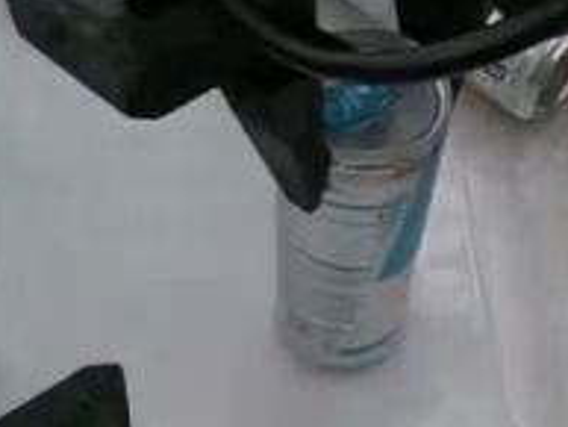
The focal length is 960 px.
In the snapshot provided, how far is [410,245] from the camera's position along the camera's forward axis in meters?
0.33

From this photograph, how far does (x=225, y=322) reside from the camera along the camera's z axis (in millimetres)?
392

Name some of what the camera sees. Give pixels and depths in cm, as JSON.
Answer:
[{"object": "upright blue-tabbed can", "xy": [357, 216], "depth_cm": 29.9}]

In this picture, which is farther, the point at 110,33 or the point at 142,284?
the point at 142,284

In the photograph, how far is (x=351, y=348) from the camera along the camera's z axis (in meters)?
0.36

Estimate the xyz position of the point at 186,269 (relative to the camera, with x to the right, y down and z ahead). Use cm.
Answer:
(-4.1, 2.4, 40.6)

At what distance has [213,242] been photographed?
0.41 meters

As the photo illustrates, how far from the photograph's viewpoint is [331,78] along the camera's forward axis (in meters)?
0.19

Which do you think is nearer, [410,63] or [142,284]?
[410,63]

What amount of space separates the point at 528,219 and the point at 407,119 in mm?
156

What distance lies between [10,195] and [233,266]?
0.11m

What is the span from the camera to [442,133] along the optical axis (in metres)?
0.29

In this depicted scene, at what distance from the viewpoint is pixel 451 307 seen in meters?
0.39

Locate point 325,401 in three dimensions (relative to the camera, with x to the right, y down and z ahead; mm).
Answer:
(16, 74, 371)

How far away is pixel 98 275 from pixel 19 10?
0.21m

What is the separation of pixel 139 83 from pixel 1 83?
301mm

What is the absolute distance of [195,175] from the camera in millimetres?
434
